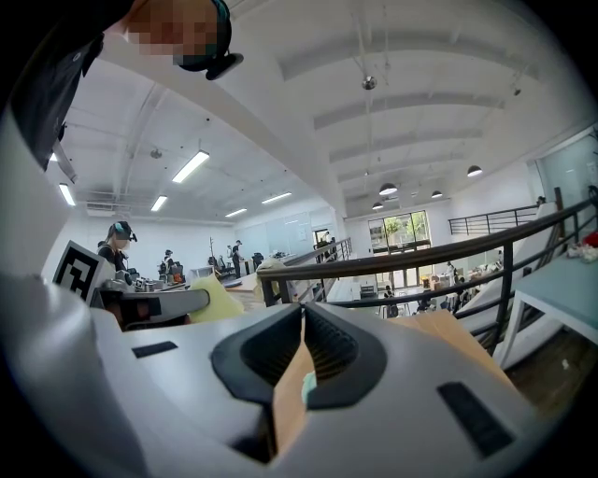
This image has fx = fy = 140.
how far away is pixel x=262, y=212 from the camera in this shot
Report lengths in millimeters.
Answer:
6076
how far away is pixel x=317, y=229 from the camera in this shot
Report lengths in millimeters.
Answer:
5468
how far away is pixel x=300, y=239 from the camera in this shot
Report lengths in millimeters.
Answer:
5452
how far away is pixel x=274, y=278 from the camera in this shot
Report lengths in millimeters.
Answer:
851
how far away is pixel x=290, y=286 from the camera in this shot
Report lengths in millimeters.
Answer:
870
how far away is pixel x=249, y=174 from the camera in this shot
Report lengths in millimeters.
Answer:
4277
